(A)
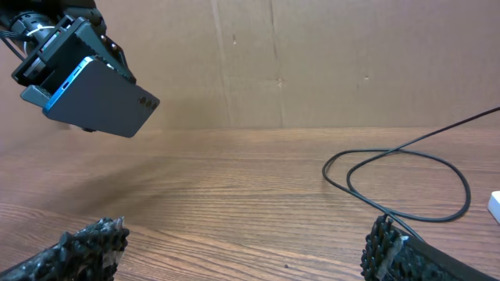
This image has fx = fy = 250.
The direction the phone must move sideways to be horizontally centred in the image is right.
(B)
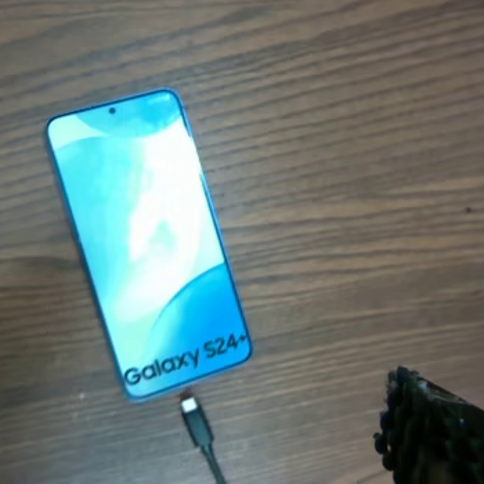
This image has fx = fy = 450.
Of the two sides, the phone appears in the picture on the left.
